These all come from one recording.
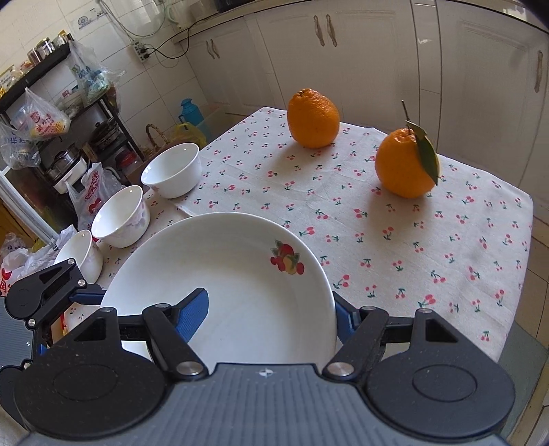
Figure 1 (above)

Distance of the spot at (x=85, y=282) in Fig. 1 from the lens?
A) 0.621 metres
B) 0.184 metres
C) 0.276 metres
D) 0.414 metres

B) 0.184 metres

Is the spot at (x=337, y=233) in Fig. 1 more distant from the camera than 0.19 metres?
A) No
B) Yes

B) Yes

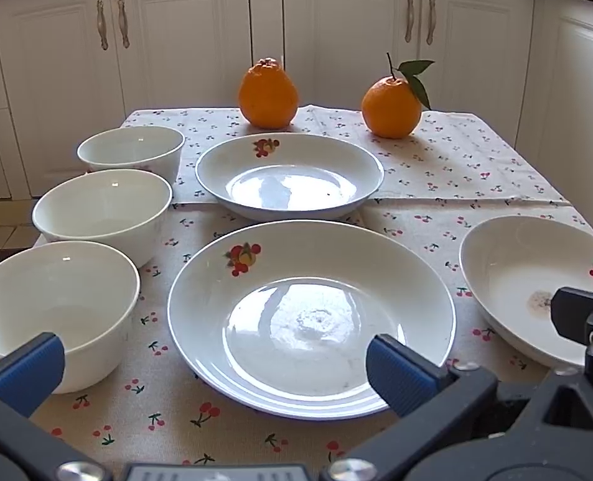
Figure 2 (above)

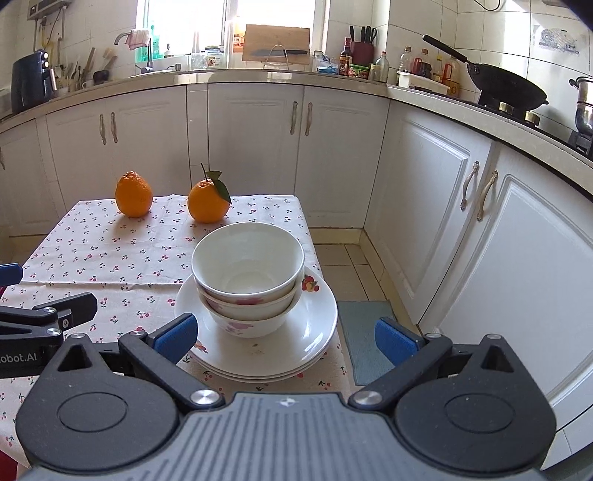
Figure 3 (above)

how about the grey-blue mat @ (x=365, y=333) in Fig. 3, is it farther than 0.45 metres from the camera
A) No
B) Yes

B) Yes

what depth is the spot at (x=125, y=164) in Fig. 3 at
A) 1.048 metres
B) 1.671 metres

A) 1.048 metres

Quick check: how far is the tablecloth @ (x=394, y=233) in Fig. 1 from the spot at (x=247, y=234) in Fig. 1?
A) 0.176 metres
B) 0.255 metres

A) 0.176 metres

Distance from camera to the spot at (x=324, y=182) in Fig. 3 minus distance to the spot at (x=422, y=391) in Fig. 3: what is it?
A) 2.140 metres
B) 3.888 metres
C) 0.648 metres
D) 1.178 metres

D) 1.178 metres

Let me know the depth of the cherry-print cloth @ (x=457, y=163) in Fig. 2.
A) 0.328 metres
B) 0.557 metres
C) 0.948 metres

B) 0.557 metres

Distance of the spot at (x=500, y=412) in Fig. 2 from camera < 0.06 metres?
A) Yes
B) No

B) No

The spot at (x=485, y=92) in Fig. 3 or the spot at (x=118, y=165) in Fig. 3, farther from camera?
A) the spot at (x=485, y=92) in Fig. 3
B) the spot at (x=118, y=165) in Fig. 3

B) the spot at (x=118, y=165) in Fig. 3

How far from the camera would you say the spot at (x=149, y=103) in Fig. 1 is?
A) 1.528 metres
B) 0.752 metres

A) 1.528 metres

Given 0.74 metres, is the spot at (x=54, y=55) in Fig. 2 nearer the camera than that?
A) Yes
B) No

B) No

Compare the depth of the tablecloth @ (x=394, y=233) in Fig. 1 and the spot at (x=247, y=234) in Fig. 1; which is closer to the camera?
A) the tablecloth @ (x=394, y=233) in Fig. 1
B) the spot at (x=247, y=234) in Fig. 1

B) the spot at (x=247, y=234) in Fig. 1

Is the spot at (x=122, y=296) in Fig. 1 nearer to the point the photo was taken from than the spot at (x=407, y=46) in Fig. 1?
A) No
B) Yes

B) Yes

